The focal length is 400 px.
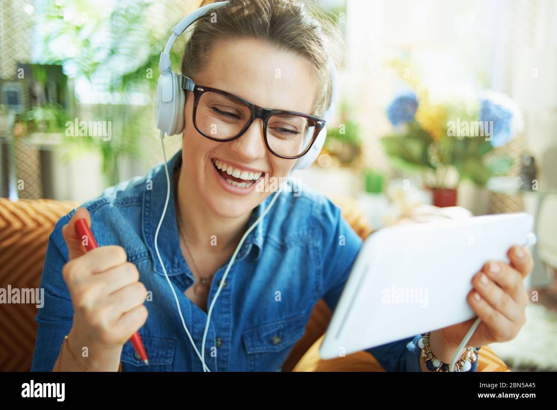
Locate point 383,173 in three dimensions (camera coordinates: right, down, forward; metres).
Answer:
(0.76, -0.23, 2.88)

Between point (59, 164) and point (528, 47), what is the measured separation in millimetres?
2581

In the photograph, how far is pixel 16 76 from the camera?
1505 mm

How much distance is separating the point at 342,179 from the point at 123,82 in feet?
5.47

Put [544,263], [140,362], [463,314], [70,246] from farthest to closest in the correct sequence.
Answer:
[544,263] > [140,362] > [463,314] > [70,246]

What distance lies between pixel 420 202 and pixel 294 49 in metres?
1.55

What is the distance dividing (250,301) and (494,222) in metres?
0.45

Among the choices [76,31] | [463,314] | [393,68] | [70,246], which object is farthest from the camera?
[393,68]

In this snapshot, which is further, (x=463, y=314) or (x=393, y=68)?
(x=393, y=68)

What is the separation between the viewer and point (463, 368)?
64cm

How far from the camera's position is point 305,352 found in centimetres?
98

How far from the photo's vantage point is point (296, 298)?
0.81 m

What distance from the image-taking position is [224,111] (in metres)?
0.61

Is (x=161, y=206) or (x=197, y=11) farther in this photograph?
(x=161, y=206)

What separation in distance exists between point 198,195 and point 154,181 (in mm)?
97

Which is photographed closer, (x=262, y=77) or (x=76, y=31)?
(x=262, y=77)

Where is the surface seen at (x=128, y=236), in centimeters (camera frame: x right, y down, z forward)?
(-26, 6, 71)

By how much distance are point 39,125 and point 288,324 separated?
1428mm

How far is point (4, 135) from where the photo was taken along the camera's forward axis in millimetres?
1537

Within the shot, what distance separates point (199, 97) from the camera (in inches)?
24.4

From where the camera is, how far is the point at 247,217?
0.80 meters

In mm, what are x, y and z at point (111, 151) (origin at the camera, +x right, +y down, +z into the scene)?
(-699, -225, 1665)

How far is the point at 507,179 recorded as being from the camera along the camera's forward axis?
6.70 ft
